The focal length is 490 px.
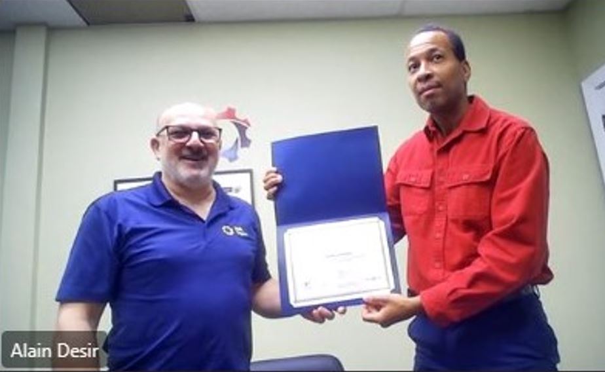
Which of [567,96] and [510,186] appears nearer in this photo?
[510,186]

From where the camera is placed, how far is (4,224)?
2.21 meters

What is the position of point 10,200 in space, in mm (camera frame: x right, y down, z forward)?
(-1322, 67, 2217)

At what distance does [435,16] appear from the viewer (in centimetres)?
245

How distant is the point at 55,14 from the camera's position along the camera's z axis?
91.1 inches

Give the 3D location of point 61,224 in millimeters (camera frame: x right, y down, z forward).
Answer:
(-1096, 174, 2232)

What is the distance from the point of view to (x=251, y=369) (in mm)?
1349

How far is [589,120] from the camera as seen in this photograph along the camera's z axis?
7.78 feet

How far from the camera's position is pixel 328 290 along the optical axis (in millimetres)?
1020

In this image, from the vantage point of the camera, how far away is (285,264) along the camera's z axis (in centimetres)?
106

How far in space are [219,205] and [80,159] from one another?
1366mm

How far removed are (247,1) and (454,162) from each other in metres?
1.55

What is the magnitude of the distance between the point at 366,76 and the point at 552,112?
0.92 m

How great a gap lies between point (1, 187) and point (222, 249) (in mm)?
1662

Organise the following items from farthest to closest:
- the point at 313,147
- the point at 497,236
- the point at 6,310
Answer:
1. the point at 6,310
2. the point at 313,147
3. the point at 497,236

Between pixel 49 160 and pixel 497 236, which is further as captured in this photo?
pixel 49 160

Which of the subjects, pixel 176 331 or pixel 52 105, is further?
pixel 52 105

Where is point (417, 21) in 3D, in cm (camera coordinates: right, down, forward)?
(57, -82, 244)

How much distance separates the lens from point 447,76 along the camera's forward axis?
1098mm

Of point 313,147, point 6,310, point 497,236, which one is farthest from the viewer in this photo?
point 6,310

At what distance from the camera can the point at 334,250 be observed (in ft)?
3.45

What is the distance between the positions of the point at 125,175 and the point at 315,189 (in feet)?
4.71

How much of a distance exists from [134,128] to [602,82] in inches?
86.1
